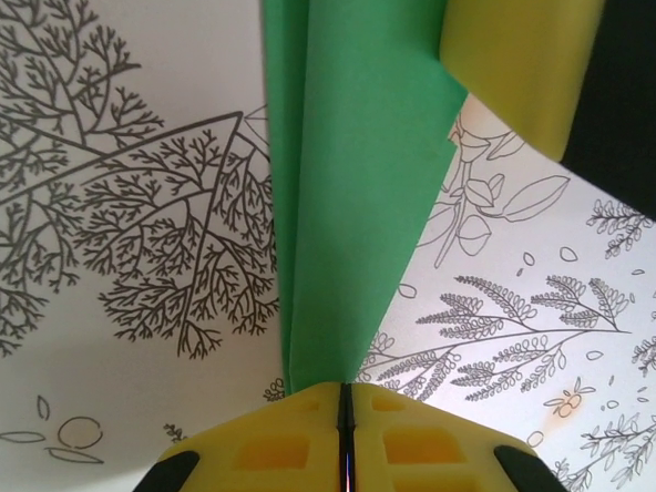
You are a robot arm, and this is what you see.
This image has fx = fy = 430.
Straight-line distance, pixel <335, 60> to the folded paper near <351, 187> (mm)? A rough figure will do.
24
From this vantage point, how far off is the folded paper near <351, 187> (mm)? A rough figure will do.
87
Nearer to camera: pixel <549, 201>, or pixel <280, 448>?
pixel <280, 448>
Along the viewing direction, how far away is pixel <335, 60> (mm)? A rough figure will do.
78
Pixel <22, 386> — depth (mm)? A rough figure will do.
78
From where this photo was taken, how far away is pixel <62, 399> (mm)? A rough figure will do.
81
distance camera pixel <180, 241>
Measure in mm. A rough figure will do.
80
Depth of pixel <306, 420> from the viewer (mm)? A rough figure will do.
73
